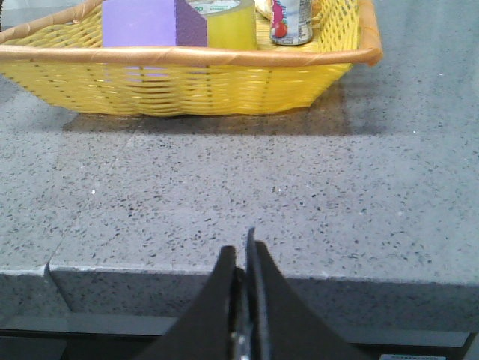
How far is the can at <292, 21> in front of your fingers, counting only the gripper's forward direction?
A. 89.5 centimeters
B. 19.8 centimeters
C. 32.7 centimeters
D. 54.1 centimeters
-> C. 32.7 centimeters
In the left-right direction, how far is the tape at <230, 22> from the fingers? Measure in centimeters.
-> left by 1.1 centimeters
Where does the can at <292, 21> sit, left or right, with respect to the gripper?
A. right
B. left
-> A. right
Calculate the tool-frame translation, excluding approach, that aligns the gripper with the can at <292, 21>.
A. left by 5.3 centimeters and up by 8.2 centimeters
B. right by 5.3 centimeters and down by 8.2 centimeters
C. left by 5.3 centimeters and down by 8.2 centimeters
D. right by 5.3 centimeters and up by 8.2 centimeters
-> D. right by 5.3 centimeters and up by 8.2 centimeters
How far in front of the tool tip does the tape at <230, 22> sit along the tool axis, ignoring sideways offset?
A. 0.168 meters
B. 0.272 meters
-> B. 0.272 meters
